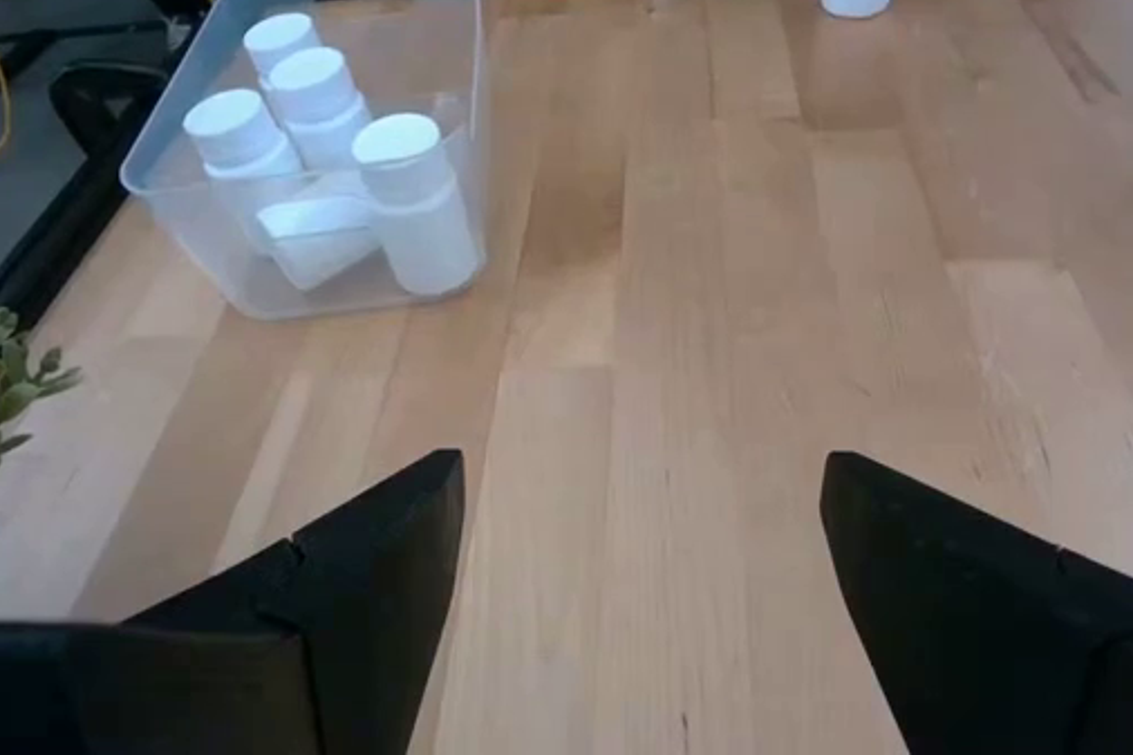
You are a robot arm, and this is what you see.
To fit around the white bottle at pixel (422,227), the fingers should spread 0.037 m.
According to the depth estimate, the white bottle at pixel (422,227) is 0.301 m from the camera.
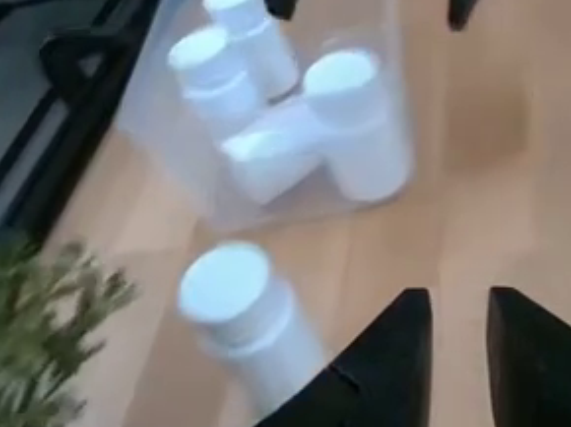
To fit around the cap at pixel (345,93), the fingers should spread 0.037 m.
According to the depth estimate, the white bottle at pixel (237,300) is 0.228 m from the camera.
